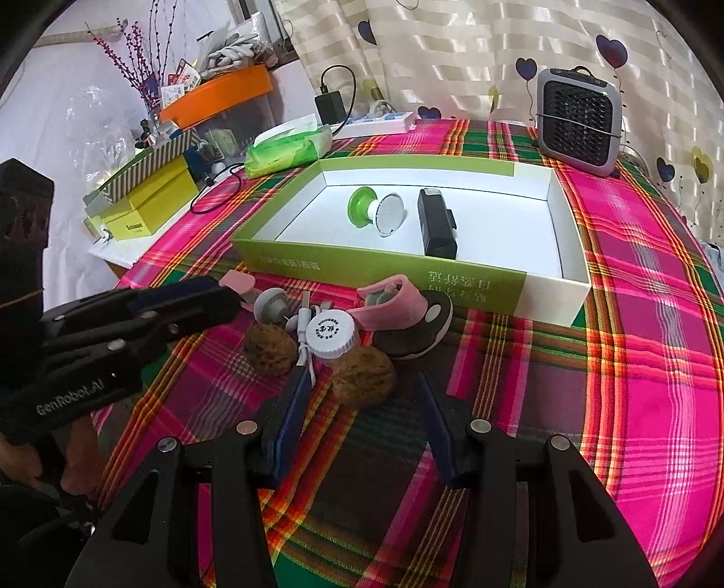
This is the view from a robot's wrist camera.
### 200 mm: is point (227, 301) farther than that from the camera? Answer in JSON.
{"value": false}

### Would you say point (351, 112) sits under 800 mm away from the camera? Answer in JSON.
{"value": true}

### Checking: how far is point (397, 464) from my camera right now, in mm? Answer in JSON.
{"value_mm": 110}

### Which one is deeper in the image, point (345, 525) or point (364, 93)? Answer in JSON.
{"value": "point (364, 93)"}

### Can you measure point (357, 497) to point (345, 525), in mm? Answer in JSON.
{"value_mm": 15}

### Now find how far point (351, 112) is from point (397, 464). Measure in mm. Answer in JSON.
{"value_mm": 626}

